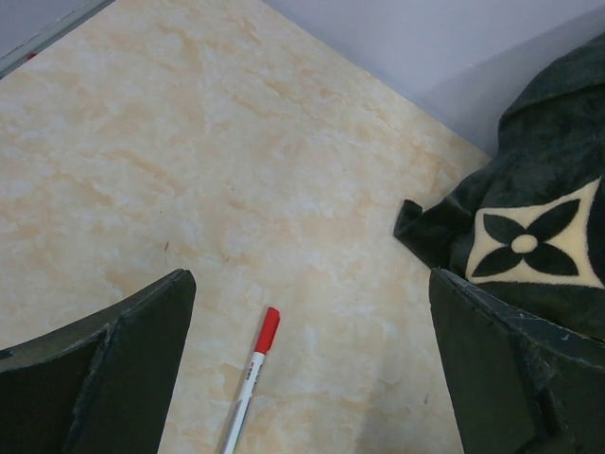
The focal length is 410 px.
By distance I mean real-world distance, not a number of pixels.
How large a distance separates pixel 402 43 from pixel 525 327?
547 millimetres

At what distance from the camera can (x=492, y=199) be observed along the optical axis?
1.490ft

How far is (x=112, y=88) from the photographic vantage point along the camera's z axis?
1.375 ft

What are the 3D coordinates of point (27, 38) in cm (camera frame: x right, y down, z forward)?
(-28.3, -19.4, 42.1)

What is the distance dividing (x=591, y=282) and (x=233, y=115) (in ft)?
1.35

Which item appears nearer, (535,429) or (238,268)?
(535,429)

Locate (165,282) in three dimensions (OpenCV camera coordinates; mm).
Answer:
(-42, 17, 127)

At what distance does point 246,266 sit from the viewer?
0.39 metres

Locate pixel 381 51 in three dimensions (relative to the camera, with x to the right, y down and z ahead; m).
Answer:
(0.112, -0.248, 0.574)

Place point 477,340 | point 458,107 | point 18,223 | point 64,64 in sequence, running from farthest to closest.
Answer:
point 458,107 → point 64,64 → point 18,223 → point 477,340

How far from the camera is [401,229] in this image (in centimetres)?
47.6

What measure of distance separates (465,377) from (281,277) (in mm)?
294

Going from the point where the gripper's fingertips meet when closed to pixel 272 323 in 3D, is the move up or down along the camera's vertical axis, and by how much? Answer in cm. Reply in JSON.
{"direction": "down", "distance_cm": 6.8}

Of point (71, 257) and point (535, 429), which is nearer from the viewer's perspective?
point (535, 429)

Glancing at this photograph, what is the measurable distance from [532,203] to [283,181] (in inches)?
10.36

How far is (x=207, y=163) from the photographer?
42.4cm

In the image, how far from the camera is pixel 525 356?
0.08 meters

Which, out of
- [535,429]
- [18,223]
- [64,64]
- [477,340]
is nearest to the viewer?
[535,429]

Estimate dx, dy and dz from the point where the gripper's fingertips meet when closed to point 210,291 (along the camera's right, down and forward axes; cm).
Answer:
(-8.5, 3.9, 21.8)

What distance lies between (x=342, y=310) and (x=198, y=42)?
358 millimetres

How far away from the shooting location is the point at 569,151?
408 millimetres

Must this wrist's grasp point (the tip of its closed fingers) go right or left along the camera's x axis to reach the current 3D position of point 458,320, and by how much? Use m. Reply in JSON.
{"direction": "right", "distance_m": 0.043}

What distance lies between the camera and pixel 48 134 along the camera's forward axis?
0.37 m

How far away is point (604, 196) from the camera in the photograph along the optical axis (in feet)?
1.23

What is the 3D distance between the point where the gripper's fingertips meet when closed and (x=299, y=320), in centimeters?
24.8

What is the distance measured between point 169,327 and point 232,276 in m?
0.26

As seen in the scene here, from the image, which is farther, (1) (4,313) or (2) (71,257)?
(2) (71,257)
